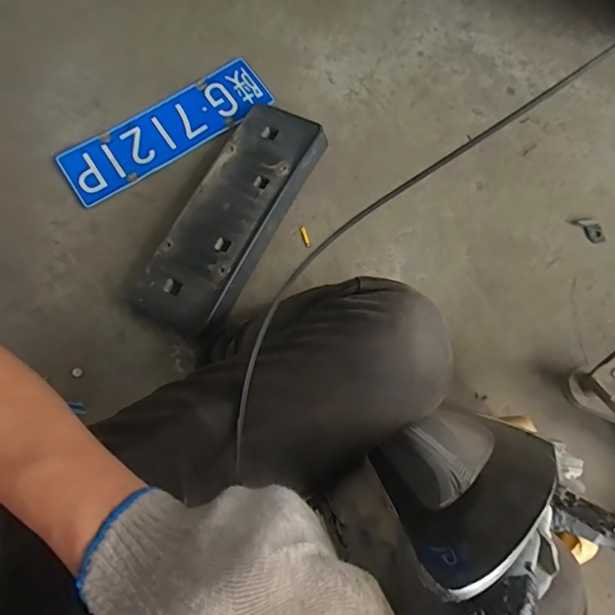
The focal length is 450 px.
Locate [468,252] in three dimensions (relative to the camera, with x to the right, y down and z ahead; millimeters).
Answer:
(301, -103, 835)

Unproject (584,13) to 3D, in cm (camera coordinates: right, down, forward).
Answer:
(63.0, -67.0, 101.7)

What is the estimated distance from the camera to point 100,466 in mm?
245

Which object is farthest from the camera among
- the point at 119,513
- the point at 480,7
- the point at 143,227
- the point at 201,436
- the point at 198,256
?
the point at 480,7

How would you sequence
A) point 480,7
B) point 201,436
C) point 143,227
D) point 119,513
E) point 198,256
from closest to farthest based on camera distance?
point 119,513 < point 201,436 < point 198,256 < point 143,227 < point 480,7

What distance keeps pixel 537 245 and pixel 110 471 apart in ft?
2.707

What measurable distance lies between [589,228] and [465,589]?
0.862 meters

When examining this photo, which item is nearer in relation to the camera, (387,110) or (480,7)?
(387,110)

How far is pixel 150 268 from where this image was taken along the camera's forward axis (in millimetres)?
786

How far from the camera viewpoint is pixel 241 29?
3.417ft

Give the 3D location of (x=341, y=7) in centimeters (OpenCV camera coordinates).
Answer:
(7.9, -69.7, 103.9)

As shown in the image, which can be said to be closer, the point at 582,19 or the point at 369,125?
the point at 369,125

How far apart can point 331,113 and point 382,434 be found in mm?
807

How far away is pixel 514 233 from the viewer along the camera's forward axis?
844mm

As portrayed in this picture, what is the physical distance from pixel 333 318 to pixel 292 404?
0.075 m

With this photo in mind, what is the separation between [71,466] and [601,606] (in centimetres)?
80.1

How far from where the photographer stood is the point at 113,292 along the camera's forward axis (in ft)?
2.699

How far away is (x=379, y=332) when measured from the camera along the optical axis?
32.0 centimetres

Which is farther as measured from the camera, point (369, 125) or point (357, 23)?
point (357, 23)

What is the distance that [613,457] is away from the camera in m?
0.735

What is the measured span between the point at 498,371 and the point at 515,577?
648mm

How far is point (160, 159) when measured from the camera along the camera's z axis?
913 mm

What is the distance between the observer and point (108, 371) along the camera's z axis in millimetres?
770
